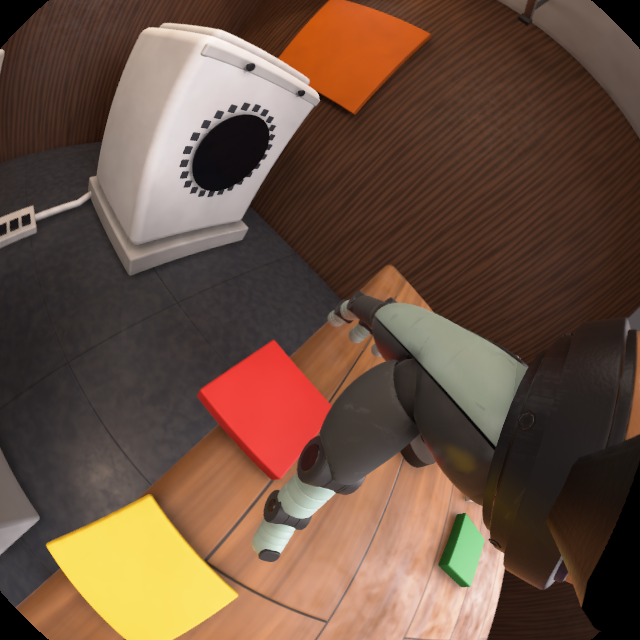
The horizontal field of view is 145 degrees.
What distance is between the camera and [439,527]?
218 millimetres

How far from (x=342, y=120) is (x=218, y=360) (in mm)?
1674

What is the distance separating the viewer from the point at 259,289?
147.8 centimetres

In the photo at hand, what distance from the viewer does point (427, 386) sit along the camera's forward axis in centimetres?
6.2

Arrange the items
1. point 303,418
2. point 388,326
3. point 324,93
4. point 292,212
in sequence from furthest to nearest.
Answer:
1. point 292,212
2. point 324,93
3. point 303,418
4. point 388,326

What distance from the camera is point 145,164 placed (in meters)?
0.663

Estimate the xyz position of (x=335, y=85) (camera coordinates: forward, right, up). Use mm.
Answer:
(1171, 103, 1564)

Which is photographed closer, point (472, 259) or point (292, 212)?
point (472, 259)

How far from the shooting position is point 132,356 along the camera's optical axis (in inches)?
32.13

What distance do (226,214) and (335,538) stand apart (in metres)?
1.521

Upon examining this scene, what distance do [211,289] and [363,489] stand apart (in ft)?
4.153

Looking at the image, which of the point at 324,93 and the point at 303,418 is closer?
the point at 303,418

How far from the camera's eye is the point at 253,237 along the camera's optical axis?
173.9 cm

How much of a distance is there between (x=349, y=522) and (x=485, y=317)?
1706 millimetres

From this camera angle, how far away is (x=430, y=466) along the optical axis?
275mm

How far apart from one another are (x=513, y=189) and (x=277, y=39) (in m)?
2.159

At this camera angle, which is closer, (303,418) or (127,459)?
(303,418)

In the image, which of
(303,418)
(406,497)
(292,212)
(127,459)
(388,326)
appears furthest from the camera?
(292,212)

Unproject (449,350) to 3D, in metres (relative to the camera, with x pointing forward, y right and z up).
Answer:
(0.064, 0.036, -0.009)

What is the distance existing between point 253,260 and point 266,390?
59.94 inches

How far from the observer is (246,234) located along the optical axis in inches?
67.34

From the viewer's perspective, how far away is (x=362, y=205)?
1.563m

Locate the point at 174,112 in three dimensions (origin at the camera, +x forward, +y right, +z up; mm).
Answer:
(544, -489, 697)
